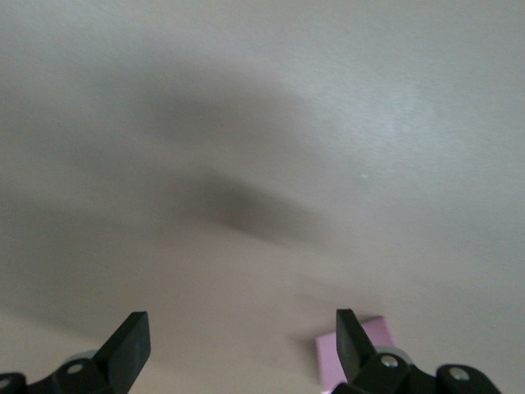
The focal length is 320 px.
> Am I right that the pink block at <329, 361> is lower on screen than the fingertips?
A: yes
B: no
A
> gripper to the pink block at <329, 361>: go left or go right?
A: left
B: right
B
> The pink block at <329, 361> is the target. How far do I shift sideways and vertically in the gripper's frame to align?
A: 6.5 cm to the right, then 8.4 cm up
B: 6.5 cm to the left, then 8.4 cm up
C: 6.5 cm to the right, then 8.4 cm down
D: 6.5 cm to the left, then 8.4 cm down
C
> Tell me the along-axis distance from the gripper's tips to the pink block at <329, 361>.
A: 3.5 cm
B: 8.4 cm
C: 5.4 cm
B
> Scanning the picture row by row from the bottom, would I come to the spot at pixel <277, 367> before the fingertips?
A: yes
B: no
A
